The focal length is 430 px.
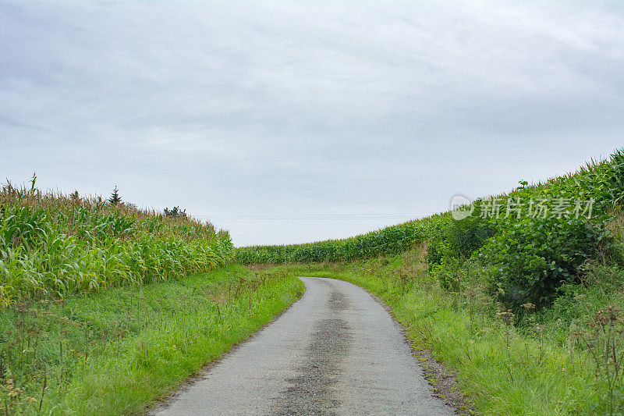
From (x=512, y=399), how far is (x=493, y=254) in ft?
27.1

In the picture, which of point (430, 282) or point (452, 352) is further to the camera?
point (430, 282)

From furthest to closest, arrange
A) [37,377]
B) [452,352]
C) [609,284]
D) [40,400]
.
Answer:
[609,284], [452,352], [37,377], [40,400]

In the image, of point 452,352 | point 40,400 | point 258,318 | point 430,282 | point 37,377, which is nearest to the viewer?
point 40,400

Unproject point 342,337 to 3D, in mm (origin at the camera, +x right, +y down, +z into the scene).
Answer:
(692, 2907, 9711)

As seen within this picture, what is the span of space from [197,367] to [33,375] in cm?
231

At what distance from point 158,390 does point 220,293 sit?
28.5 feet

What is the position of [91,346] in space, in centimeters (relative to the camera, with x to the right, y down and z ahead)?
(-388, 243, 762)

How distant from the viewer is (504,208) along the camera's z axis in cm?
1530

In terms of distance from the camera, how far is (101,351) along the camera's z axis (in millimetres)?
7238

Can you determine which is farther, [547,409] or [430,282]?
[430,282]

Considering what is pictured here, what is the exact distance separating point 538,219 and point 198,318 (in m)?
8.82

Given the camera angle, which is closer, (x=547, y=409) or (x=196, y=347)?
(x=547, y=409)

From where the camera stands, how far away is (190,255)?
19.5 meters

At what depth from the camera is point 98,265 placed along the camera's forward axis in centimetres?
1183

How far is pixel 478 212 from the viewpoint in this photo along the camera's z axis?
16781mm

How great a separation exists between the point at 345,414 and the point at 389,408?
23.3 inches

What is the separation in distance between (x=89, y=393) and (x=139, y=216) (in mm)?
14407

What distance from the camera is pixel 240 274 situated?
23.4 meters

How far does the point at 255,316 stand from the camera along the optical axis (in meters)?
11.5

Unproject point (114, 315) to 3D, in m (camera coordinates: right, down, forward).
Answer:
(-4.52, 2.46, 9.88)

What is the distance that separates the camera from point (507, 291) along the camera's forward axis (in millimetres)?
11555

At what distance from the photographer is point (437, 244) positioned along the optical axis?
63.8 ft
